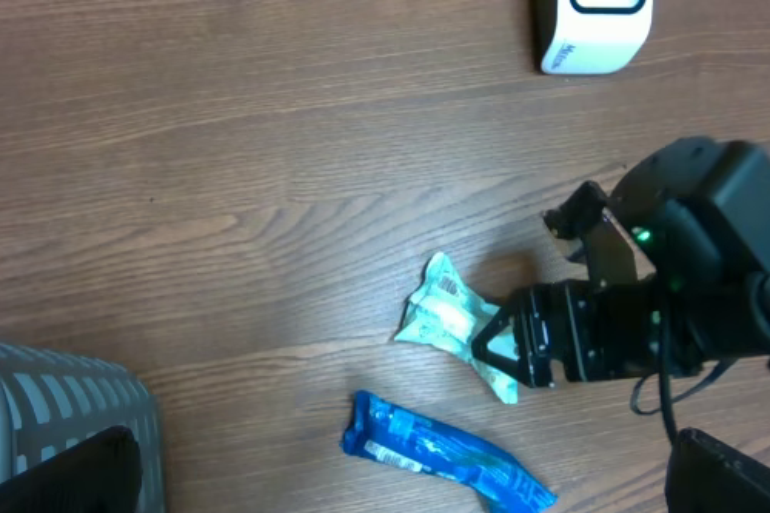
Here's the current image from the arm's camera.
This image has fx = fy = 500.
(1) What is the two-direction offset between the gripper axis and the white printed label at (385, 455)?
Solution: 0.9cm left / 23.2cm down
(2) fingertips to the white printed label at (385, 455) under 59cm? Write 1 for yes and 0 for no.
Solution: 1
